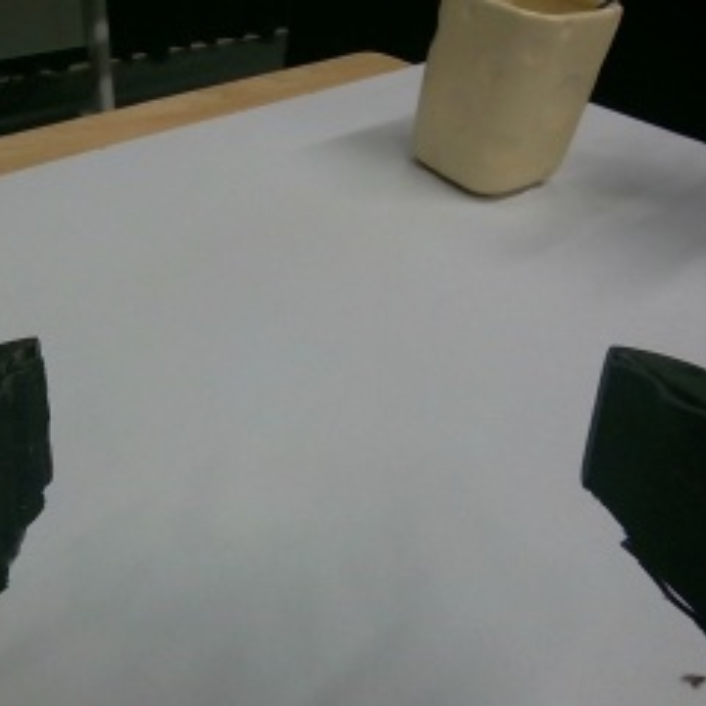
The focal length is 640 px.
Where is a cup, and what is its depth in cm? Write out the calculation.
Location: (513, 92)
Endpoints: (424, 67), (584, 107)
Apparent span = √((584 - 424)² + (107 - 67)²) = 165 px
Real span ≈ 10.1 cm
Depth = focal length × real span / apparent span = 640 × 10.1 / 165 = 39.2 cm
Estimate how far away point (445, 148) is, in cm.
41.4
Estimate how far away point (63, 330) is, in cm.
29.0
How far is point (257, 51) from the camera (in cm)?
255.6
